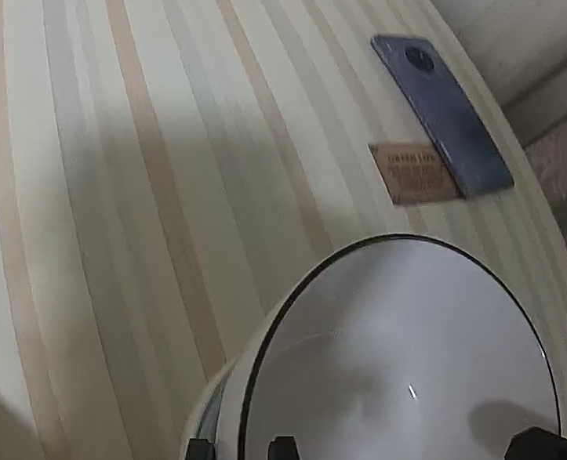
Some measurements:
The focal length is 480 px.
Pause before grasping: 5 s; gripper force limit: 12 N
Input: How far is it from the glossy white bowl @ (399, 413) over to the smooth phone @ (442, 111) in millimetres? Roughly is fine. Just the number.
Output: 288
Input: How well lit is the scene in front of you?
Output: The scene is fairly dim, with soft shadows across the surface.
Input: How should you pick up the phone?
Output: Gently, gripping it by its edges.
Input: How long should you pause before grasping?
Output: You should pause for 5 s before grasping.
Input: The smooth phone @ (442, 111) or pixel (165, 407): which one is nearer the camera?
Output: pixel (165, 407)
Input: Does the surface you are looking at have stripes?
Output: Yes, the surface is striped.
